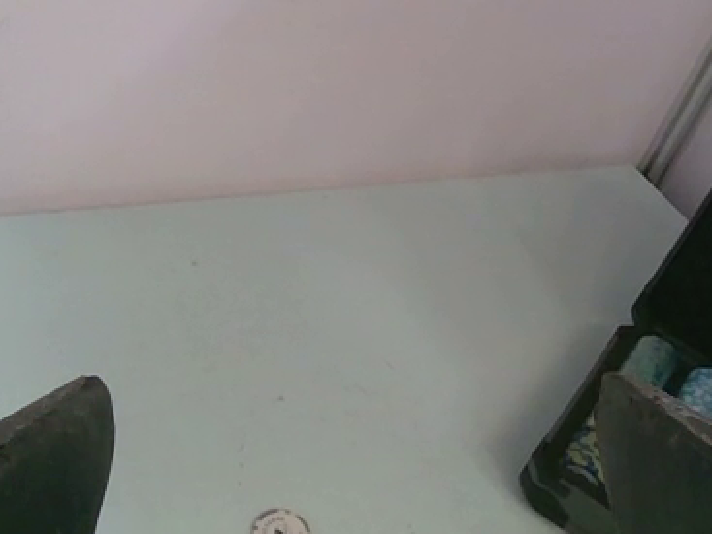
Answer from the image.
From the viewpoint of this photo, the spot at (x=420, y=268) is 80.5 cm away.
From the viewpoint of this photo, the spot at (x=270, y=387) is 65.8 cm away.
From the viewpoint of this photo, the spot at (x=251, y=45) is 71.7 cm away.
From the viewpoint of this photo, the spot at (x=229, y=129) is 76.7 cm away.
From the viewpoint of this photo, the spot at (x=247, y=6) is 69.0 cm away.
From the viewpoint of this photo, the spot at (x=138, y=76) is 69.3 cm away.
